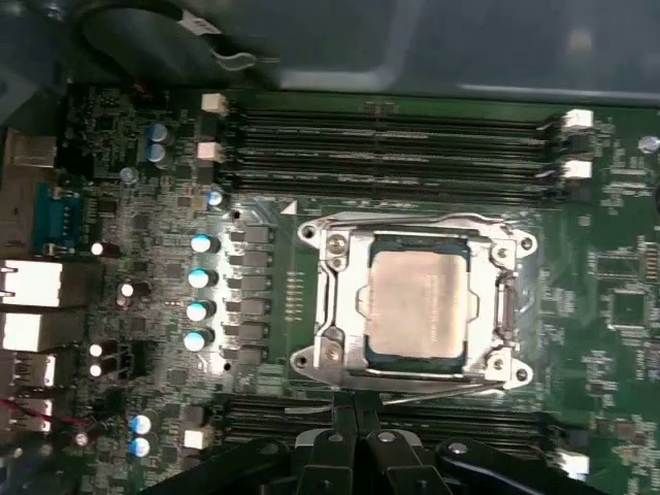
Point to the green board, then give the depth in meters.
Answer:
(145, 155), 0.176 meters

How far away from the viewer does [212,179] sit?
0.538 ft

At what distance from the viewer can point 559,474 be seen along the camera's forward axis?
9.2 cm

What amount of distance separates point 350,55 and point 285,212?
7.0 cm

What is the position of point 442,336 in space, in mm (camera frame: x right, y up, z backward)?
(48, -35, -170)

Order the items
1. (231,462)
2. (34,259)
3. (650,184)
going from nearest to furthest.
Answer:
(231,462)
(34,259)
(650,184)

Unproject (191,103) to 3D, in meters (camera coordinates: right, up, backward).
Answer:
(-0.062, 0.068, -0.185)

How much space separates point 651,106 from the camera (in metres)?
0.18

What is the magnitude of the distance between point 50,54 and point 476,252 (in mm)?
175

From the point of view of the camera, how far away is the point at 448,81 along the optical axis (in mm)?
172

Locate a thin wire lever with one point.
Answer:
(444, 393)

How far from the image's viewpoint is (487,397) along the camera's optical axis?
174 mm

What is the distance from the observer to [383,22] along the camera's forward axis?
137mm

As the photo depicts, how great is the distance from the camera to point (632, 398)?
0.572 ft

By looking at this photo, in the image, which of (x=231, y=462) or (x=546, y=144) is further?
(x=546, y=144)

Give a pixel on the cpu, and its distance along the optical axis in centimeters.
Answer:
[418, 303], 17.0 centimeters

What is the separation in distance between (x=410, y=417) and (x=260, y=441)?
3.52 inches

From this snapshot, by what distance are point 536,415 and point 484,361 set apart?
0.03 meters

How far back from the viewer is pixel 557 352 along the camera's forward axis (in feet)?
0.58
